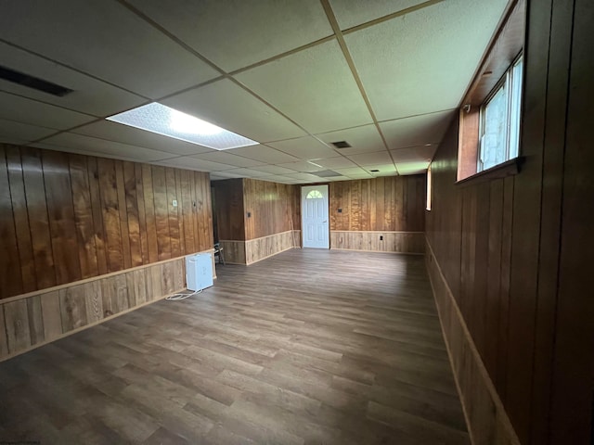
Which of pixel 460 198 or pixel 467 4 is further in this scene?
pixel 460 198

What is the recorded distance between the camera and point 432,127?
235 centimetres

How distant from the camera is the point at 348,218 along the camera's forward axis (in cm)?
762

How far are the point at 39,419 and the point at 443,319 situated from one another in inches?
148

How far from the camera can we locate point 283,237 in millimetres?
7906

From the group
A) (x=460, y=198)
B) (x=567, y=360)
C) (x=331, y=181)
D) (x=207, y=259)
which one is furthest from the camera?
(x=331, y=181)

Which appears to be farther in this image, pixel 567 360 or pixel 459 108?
pixel 459 108

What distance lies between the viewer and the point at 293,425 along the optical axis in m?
1.55

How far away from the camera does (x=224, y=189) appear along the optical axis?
620 cm

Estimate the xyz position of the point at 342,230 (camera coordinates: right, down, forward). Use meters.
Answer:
(1.54, 0.27, 7.74)

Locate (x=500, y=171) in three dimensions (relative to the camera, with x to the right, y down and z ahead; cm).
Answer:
(91, -23, 101)

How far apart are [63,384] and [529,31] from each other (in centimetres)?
381

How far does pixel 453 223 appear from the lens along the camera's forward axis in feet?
7.00

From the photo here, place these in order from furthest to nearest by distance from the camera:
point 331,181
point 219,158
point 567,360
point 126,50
1. point 331,181
2. point 219,158
3. point 126,50
4. point 567,360

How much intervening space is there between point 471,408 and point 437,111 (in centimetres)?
219

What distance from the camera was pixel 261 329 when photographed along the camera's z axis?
2.81m

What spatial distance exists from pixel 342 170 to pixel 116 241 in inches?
173

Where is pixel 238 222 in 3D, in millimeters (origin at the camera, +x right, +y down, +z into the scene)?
(-1589, -13, 6086)

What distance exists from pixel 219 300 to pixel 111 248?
5.77ft

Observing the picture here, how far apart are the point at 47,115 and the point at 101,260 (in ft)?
7.19

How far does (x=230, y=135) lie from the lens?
2.44 meters

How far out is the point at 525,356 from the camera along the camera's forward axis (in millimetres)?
799

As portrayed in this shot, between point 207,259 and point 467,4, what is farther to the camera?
point 207,259
